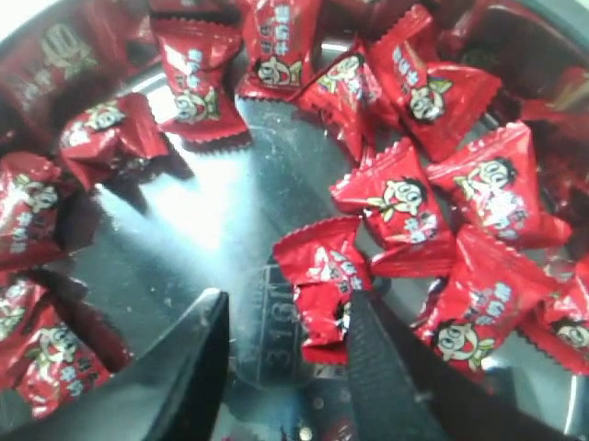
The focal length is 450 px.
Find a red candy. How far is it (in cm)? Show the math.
Position in the image: (490, 179)
Edge pixels: (473, 141), (526, 247)
Span in the image = √((526 - 473)² + (247 - 141)²) = 119 px
True span ≈ 3.4 cm
Depth = focal length · true span / span in the image = 450 · 3.4 / 119 = 12.9 cm
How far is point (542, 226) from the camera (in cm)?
12.4
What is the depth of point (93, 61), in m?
0.15
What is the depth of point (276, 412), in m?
0.14
